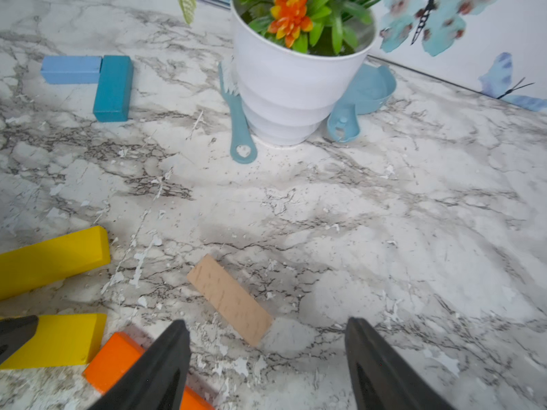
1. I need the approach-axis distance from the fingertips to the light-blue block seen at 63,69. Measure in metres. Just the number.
0.234
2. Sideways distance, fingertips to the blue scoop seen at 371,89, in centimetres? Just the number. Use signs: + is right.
15.9
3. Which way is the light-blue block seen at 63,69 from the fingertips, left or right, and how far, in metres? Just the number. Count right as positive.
-0.230
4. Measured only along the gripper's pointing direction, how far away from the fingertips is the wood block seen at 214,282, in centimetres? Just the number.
7.9
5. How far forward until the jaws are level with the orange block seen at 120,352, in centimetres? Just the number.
3.7
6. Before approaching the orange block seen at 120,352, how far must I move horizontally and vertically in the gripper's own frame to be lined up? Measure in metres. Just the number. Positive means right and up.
[-0.100, -0.071]
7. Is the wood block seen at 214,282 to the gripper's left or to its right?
left
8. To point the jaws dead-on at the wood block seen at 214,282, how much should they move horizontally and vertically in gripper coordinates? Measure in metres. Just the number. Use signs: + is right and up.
[-0.041, -0.051]
